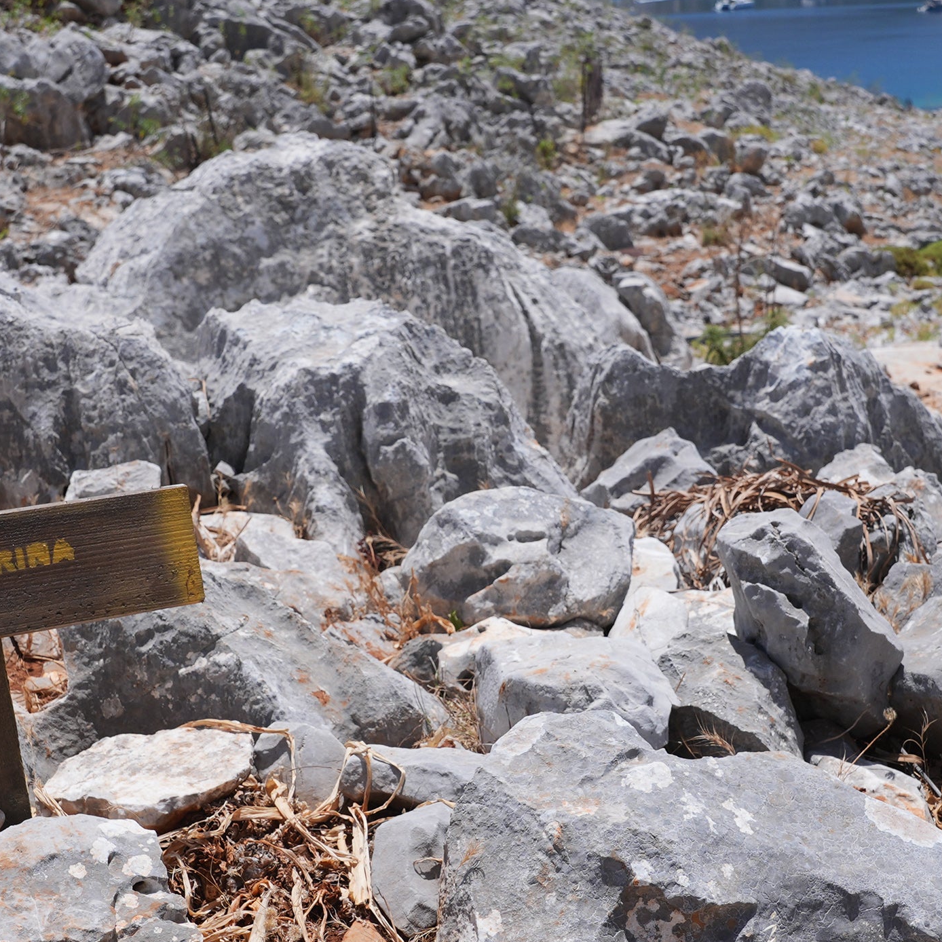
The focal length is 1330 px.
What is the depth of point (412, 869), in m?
3.154
